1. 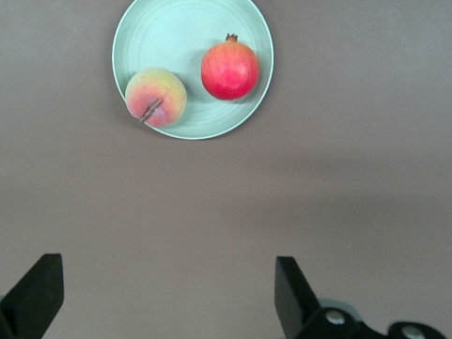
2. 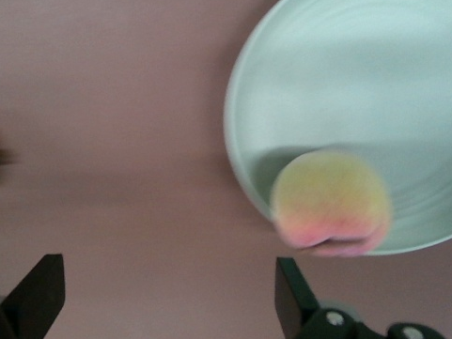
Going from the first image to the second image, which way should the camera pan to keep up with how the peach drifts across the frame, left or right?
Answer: Right.
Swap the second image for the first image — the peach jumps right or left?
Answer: Left.
